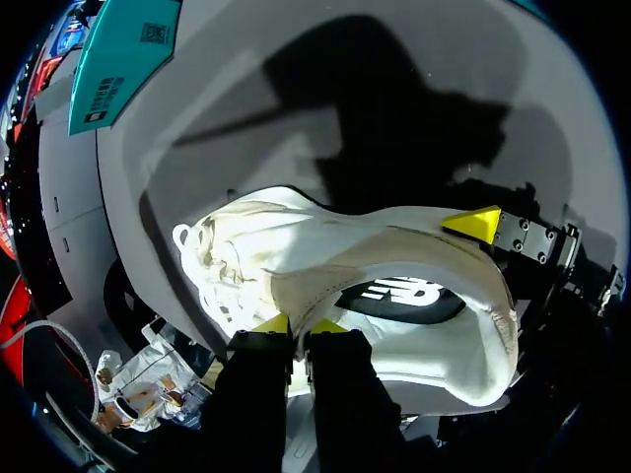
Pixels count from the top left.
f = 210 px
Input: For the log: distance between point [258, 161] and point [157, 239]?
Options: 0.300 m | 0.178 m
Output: 0.300 m
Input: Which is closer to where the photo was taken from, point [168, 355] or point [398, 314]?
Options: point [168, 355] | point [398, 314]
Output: point [398, 314]
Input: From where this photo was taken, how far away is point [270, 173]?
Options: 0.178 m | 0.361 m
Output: 0.178 m
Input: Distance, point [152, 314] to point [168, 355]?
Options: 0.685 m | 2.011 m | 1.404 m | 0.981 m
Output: 1.404 m
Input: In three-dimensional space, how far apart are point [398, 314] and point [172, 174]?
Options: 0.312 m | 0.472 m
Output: 0.312 m
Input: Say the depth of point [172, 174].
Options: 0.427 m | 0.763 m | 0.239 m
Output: 0.239 m
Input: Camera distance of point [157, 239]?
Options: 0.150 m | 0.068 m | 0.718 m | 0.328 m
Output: 0.328 m
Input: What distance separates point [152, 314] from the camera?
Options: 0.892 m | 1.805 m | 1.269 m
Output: 1.805 m
